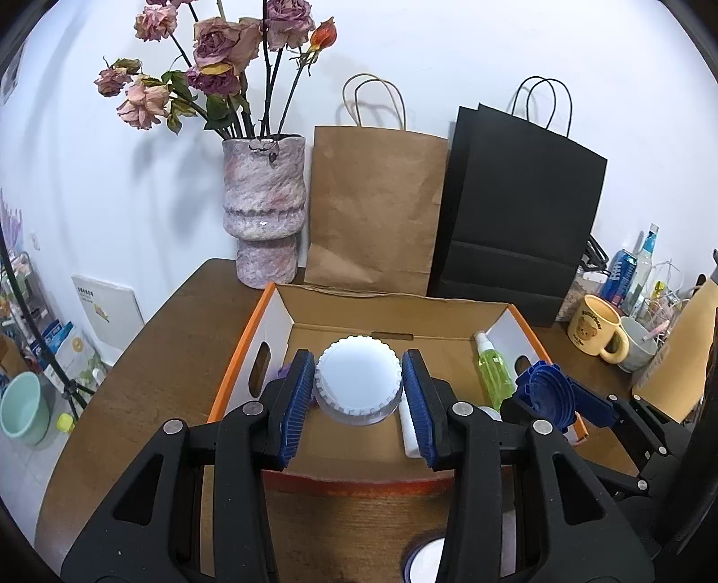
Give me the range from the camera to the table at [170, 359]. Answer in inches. From where the picture was taken, the table at [170, 359] is about 11.2 in away.
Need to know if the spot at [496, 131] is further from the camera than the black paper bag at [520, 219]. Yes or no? No.
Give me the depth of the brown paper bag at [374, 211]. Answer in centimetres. Relative to the camera, the brown paper bag at [374, 211] sits at a depth of 40.2 cm.
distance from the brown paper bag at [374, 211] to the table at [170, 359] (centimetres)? Between the brown paper bag at [374, 211] and the table at [170, 359], the distance is 35.3 cm.
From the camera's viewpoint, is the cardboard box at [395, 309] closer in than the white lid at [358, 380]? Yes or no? No.
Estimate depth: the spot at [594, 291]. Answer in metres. In camera coordinates, the spot at [594, 291] has a depth of 0.395 m.
